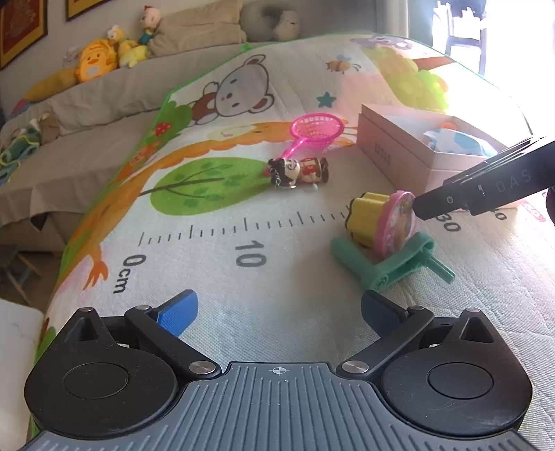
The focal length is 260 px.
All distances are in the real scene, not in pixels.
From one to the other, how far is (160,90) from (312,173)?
113.7 centimetres

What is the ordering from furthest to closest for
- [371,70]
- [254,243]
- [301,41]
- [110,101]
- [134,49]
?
[110,101], [134,49], [301,41], [371,70], [254,243]

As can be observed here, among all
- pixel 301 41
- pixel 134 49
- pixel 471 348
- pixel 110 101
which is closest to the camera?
pixel 471 348

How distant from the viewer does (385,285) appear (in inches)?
6.53

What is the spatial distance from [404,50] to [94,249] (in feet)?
2.455

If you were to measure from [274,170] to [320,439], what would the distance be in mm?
253

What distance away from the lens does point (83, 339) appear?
0.225 feet

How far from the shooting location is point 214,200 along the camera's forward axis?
0.268 meters

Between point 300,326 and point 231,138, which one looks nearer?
point 300,326

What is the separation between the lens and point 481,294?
153mm

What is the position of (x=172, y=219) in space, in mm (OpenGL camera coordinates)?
(-104, 9, -242)

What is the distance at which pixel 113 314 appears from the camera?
0.151 meters

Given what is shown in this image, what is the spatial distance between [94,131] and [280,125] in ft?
3.392

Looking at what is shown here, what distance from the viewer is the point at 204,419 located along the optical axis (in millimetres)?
43

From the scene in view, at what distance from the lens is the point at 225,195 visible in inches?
10.86

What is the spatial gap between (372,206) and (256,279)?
9.8 centimetres

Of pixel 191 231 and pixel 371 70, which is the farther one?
pixel 371 70

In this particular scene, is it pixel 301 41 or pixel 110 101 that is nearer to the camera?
pixel 301 41

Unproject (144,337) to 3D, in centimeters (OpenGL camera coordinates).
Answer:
(-4.3, -3.5, -7.1)

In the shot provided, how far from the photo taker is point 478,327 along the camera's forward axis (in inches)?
2.78

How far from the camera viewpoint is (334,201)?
259mm

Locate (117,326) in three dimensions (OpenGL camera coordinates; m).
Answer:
(-0.060, -0.037, -0.079)

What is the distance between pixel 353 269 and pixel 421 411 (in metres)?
0.138
